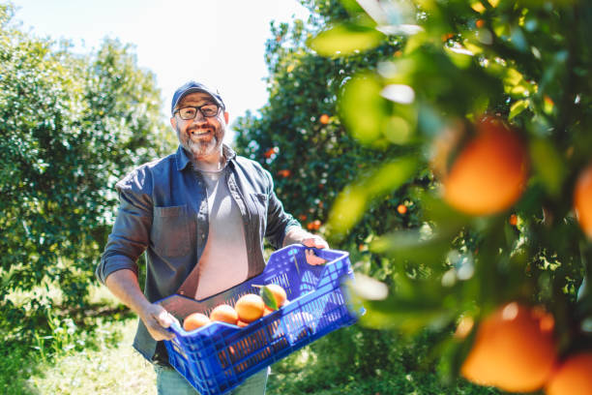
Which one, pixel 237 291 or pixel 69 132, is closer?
pixel 237 291

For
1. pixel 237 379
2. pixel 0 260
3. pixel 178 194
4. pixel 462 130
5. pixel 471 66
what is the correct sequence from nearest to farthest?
pixel 462 130, pixel 471 66, pixel 237 379, pixel 178 194, pixel 0 260

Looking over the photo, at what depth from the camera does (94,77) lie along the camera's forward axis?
5352 millimetres

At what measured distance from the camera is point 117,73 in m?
5.80

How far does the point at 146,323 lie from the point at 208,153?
87 cm

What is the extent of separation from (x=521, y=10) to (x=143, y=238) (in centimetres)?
170

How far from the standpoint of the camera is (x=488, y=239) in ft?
1.20

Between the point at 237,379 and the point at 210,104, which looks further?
the point at 210,104

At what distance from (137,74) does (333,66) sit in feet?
11.4

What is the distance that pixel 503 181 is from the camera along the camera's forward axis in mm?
376

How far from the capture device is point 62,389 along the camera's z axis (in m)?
3.43

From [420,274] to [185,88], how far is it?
1.43 m

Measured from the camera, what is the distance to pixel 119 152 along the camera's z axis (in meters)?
5.14

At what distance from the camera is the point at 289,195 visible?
4.14 meters

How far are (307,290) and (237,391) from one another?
65cm

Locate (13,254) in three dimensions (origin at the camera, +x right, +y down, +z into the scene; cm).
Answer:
(-269, 54, 407)

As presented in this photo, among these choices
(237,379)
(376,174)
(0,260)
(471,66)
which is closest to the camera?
(376,174)

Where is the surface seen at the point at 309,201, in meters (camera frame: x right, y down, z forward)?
(0.12, 0.04, 3.96)

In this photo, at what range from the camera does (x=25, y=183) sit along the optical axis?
4.20m

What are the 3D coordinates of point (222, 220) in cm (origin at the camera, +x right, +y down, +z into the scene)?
(-35, 11, 203)

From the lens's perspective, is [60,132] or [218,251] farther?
[60,132]

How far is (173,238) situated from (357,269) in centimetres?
291

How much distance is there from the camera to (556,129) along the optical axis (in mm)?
413
